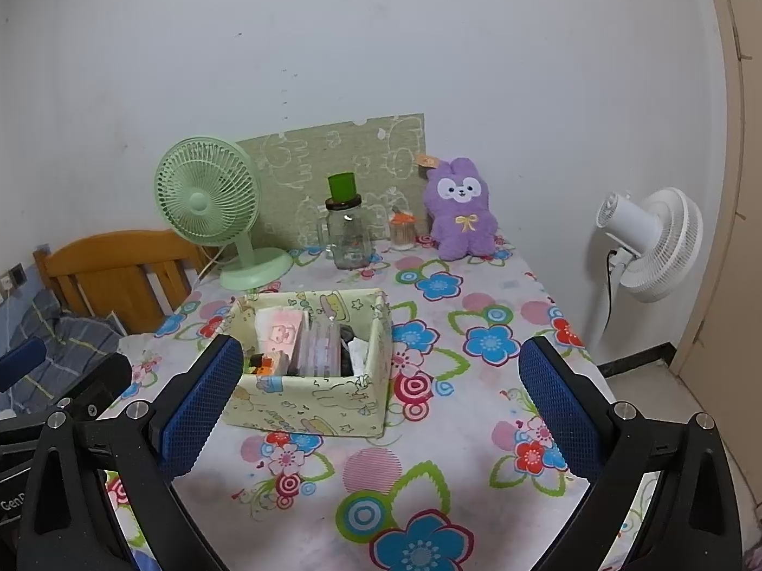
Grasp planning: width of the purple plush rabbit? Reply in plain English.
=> Close to 126 mm.
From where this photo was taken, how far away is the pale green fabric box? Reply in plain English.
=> Approximately 286 mm.
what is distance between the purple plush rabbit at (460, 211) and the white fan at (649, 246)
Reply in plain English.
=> Roughly 469 mm.
